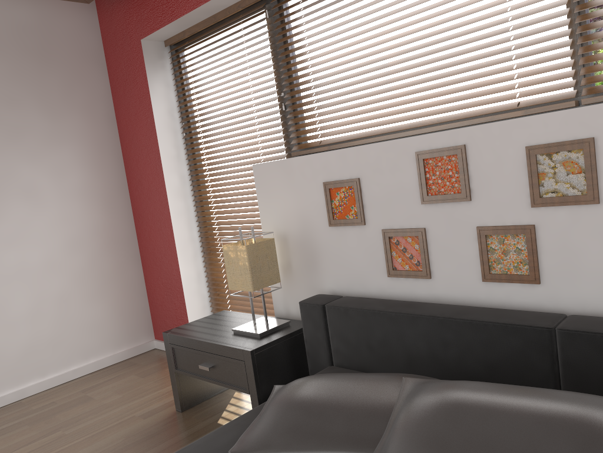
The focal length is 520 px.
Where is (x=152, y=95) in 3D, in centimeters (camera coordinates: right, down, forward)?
(-96, -84, 337)

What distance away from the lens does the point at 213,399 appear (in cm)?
280

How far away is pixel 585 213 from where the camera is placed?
161 cm

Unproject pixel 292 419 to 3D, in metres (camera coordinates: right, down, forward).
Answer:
(-0.03, 0.57, 1.54)

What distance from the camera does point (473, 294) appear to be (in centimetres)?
192

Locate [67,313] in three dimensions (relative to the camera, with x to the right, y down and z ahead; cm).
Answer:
(-154, 57, 343)

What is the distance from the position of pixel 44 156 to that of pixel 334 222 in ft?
6.97

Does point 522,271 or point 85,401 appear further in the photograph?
point 85,401

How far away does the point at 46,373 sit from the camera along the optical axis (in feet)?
10.9

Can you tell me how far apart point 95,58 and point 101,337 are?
1.92 meters

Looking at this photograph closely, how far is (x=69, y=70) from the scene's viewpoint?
3.49 m

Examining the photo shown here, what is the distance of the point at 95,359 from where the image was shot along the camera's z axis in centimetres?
356

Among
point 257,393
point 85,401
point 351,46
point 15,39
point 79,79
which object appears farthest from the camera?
point 79,79

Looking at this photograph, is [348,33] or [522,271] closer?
[522,271]

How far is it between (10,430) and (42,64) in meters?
2.21

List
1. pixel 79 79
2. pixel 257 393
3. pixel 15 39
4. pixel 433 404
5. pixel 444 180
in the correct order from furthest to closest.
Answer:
pixel 79 79 > pixel 15 39 > pixel 257 393 > pixel 444 180 > pixel 433 404

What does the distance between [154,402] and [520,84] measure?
2.39 m

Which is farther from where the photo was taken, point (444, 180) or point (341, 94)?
point (341, 94)

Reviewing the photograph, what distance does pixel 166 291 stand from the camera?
3646 mm

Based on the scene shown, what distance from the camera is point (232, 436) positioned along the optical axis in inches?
67.2

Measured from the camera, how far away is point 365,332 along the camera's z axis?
206 cm

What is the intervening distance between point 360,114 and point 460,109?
0.50 metres

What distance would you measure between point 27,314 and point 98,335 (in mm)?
488
